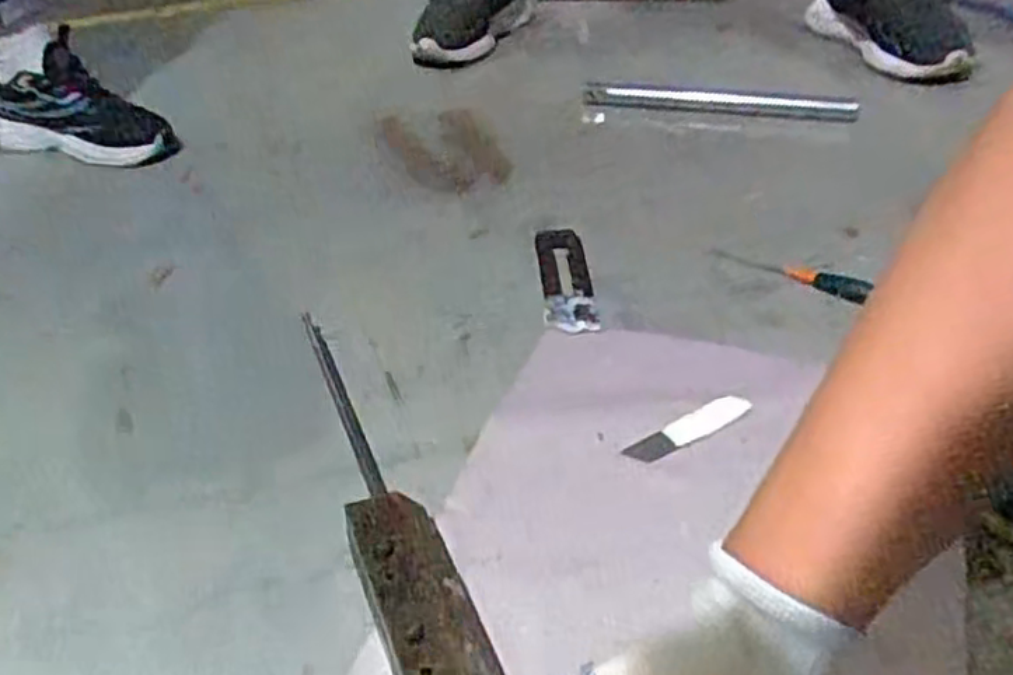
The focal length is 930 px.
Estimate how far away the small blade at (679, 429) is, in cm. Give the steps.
Edge pixels: (631, 459), (747, 399)
True size: about 9.1 cm
Size in pixels = sqrt((747 - 631)^2 + (459 - 399)^2) = 131 px
Distance from the camera = focal length * true size / size in pixels = 930 * 9.1 / 131 = 64.6 cm
